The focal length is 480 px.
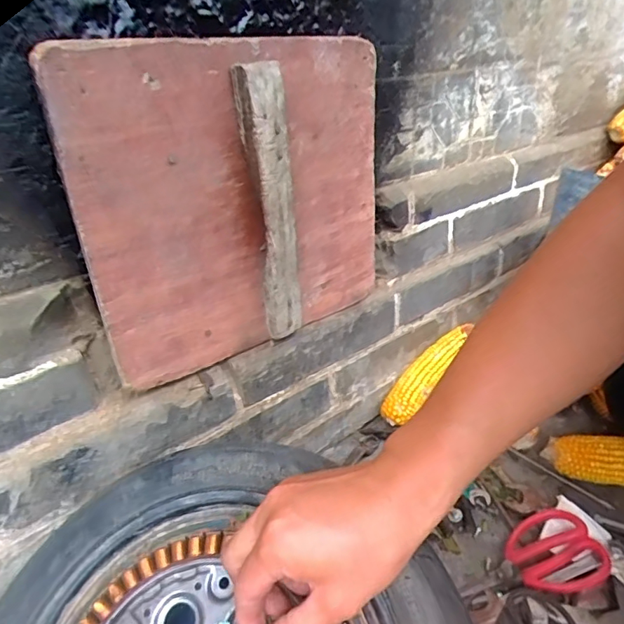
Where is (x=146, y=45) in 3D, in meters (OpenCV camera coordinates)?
(-0.125, -0.202, 0.365)

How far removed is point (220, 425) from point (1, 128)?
0.328 metres

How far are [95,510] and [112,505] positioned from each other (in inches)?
0.54

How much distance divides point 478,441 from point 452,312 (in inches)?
18.09

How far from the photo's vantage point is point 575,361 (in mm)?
299

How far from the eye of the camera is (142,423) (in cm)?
45.2

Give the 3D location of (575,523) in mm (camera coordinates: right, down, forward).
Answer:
(267, 214, 488)

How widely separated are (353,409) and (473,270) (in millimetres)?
284

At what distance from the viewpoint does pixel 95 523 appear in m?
0.374

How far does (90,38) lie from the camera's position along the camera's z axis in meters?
0.359

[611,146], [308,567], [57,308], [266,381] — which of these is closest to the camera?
[308,567]

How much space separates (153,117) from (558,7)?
65.9 cm

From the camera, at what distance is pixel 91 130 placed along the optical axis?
0.364 m

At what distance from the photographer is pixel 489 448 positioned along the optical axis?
0.290m

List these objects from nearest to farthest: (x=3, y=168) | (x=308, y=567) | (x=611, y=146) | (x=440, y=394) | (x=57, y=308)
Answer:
(x=308, y=567), (x=440, y=394), (x=3, y=168), (x=57, y=308), (x=611, y=146)

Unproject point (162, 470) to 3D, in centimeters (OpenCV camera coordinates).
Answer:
(-12.1, 12.8, 38.9)

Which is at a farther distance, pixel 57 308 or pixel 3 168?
pixel 57 308

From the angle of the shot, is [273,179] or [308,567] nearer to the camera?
[308,567]

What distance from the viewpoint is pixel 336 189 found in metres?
0.533

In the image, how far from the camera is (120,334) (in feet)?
1.409

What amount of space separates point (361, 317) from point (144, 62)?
0.356m

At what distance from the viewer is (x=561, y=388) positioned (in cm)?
30.1

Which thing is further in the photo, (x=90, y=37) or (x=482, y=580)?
(x=482, y=580)
